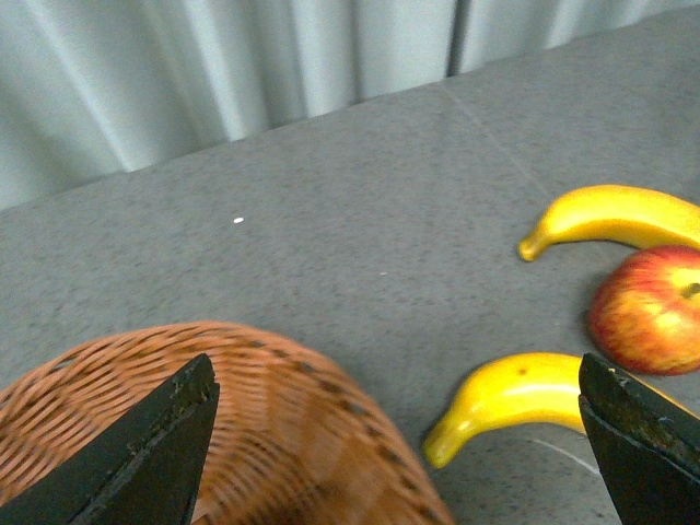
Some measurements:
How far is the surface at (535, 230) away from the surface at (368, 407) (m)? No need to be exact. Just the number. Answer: 0.20
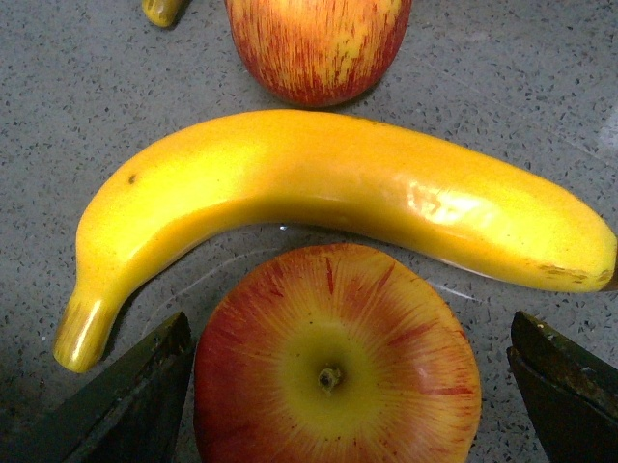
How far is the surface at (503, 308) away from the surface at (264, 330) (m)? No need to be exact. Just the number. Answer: 0.10
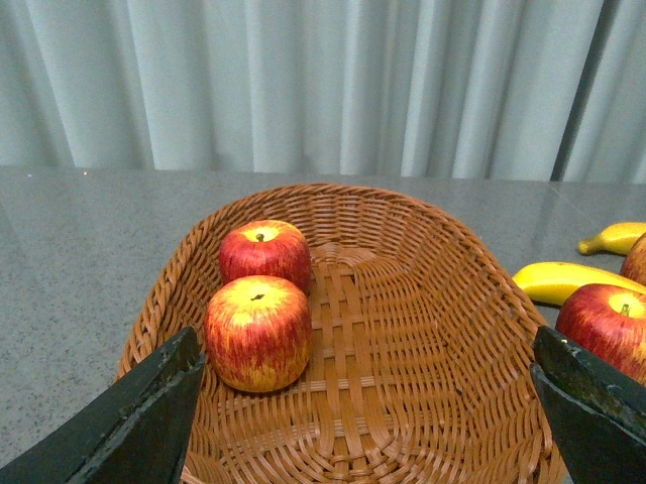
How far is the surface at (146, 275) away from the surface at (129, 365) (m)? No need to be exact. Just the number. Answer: 0.20
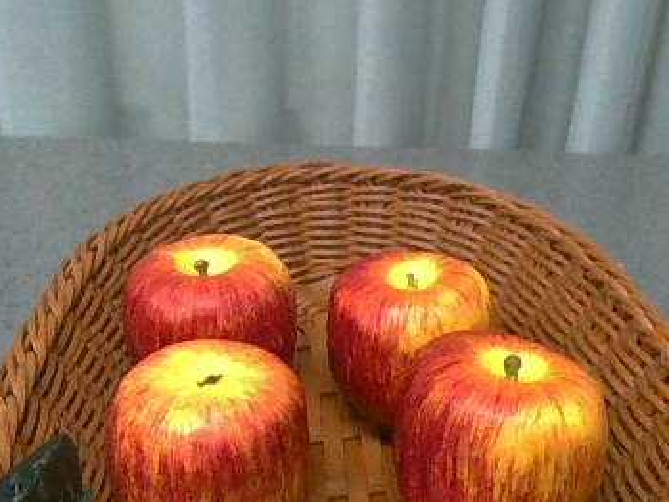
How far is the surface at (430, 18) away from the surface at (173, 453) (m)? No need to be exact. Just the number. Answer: 0.50
